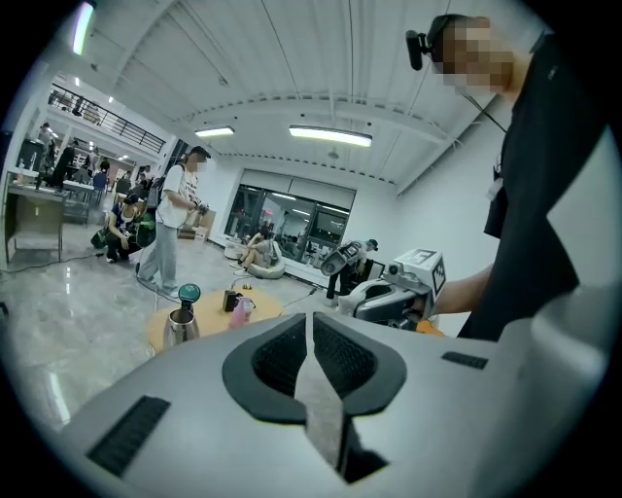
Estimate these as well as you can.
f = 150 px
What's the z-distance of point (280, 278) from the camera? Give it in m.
3.227 meters
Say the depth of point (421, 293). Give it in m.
0.172 meters
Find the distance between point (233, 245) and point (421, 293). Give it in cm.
388.5 centimeters
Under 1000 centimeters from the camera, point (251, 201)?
Yes
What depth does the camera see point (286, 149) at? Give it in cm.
308.9 centimeters
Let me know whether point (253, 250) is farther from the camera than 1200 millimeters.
Yes
